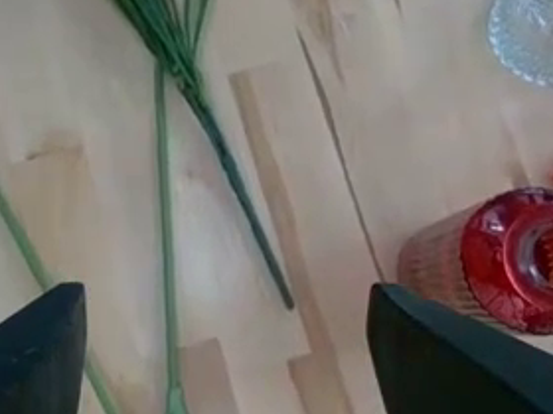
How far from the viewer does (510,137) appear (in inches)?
13.88

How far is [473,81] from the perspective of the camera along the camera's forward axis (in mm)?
357

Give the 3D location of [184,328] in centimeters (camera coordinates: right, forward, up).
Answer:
(-4.9, 33.5, -6.4)

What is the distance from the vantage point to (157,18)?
0.344m

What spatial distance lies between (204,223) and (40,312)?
256 millimetres

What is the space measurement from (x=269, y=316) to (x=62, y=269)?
114 mm

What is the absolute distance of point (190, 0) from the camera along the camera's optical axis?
35.7 centimetres

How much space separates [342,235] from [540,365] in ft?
0.863

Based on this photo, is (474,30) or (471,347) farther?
(474,30)

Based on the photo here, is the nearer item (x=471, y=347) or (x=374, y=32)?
(x=471, y=347)

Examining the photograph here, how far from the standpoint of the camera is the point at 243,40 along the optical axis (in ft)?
1.175

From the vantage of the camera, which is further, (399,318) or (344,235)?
(344,235)

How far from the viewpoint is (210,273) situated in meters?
0.339

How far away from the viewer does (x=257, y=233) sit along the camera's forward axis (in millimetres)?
341

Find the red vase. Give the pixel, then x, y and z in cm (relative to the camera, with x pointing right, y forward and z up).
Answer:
[526, 261], at (7.7, 21.5, -1.7)

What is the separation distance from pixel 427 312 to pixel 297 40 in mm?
283

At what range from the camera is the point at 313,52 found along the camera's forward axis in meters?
0.358

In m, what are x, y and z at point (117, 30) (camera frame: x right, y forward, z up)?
(-0.091, 0.358, 0.101)
